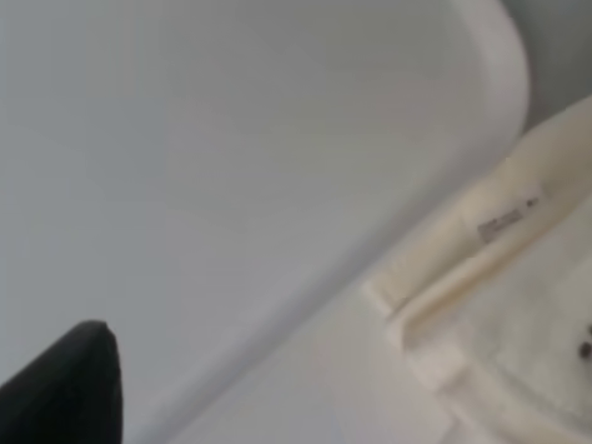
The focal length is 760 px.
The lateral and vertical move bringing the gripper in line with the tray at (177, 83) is 0.05 meters left and 0.01 meters up.
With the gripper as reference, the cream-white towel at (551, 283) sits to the right.
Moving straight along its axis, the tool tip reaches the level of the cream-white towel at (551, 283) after 0.13 meters.
